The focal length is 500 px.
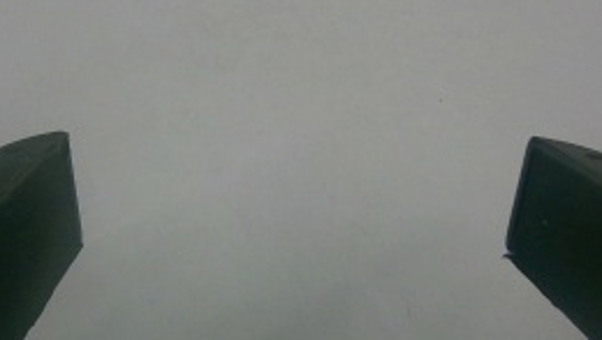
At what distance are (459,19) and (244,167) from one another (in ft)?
0.440

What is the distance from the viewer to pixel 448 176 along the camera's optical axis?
17.7 centimetres

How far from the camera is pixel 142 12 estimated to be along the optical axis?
237 millimetres

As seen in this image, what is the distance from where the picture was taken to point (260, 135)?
187 millimetres

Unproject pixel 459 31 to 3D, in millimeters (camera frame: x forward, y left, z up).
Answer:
(236, -72, 63)

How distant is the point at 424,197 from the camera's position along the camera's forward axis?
0.562ft

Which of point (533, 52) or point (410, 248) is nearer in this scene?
point (410, 248)

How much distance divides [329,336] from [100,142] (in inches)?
4.29

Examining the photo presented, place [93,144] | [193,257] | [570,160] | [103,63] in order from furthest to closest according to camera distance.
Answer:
[103,63] → [93,144] → [193,257] → [570,160]

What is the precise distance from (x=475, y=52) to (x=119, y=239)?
0.168 meters

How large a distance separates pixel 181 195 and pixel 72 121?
0.194 ft

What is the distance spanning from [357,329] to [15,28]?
0.204 meters

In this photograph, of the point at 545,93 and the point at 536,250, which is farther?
the point at 545,93

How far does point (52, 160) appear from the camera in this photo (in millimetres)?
83

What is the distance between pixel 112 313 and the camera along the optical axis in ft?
0.465

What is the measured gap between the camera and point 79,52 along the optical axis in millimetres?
216

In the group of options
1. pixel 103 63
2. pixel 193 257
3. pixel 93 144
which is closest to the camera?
pixel 193 257

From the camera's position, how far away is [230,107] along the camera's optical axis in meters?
0.197

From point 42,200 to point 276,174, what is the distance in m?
0.101

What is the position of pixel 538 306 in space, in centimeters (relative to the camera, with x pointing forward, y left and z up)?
(14.6, -6.7, -3.9)

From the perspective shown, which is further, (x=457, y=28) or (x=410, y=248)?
(x=457, y=28)

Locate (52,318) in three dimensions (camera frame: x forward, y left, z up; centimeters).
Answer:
(14.0, 7.3, -4.3)

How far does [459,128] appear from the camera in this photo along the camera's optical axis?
19.4cm
